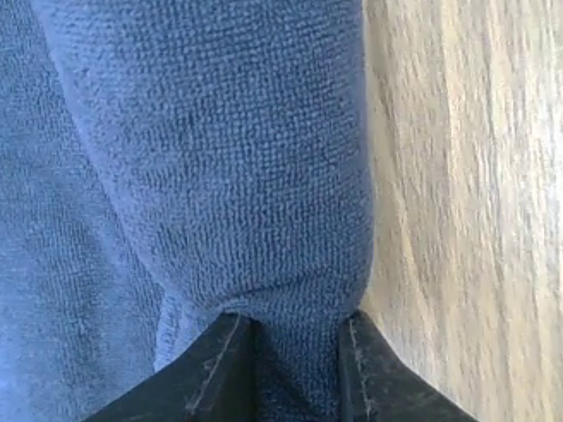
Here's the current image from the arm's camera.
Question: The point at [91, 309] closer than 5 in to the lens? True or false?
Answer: False

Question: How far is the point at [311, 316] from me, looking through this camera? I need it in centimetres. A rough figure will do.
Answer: Roughly 13 cm from the viewpoint.

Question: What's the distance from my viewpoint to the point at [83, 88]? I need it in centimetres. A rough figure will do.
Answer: Roughly 12 cm.

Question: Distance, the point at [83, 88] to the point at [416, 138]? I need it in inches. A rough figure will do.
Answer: Looks like 3 in.

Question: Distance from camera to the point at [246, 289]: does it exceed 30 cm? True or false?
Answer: False

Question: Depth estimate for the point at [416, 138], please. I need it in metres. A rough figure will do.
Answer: 0.16 m or so.

